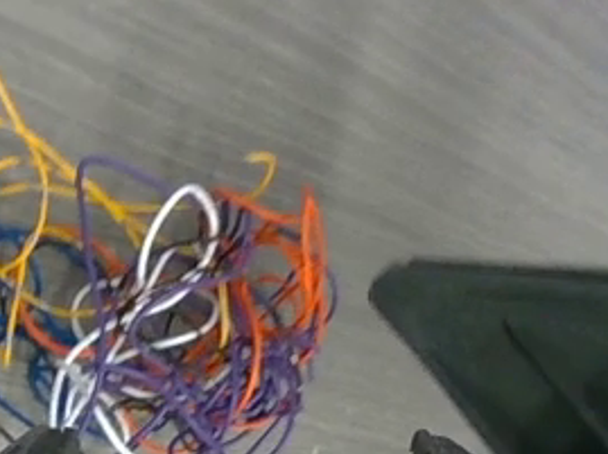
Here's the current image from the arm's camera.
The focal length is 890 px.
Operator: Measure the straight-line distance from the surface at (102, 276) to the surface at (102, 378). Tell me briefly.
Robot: Roughly 3.9 centimeters.
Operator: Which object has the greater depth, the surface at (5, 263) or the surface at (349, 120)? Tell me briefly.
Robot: The farther one is the surface at (349, 120).
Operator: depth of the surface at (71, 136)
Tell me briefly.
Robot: 27.7 centimeters.
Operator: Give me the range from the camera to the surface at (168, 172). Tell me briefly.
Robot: Its depth is about 29.9 centimeters.
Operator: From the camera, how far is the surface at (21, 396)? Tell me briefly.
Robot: Somewhere near 26.9 centimeters.
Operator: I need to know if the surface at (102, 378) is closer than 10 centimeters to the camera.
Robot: No
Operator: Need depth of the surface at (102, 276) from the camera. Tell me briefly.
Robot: Roughly 28.3 centimeters from the viewpoint.
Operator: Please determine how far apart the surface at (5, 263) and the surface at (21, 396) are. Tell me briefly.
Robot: Roughly 4.2 centimeters in a straight line.
